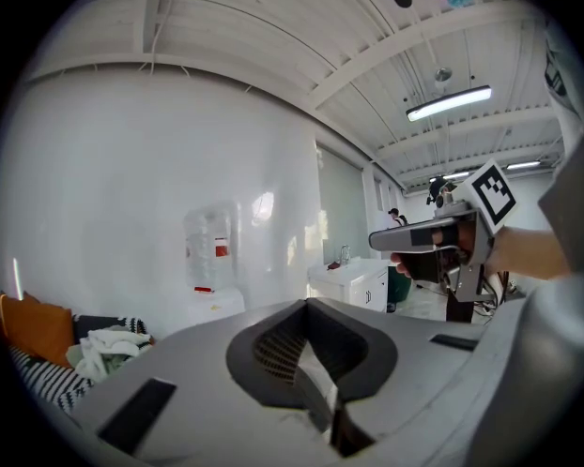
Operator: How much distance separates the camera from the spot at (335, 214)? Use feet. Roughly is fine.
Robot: roughly 6 feet
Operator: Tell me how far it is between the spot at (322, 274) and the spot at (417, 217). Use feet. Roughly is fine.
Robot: roughly 15 feet
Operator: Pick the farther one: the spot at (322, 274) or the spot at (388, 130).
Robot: the spot at (388, 130)
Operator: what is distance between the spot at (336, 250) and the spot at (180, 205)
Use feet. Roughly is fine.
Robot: roughly 6 feet
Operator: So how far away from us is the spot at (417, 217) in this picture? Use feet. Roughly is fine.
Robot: roughly 12 feet
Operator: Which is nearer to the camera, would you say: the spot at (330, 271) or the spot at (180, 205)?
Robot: the spot at (180, 205)
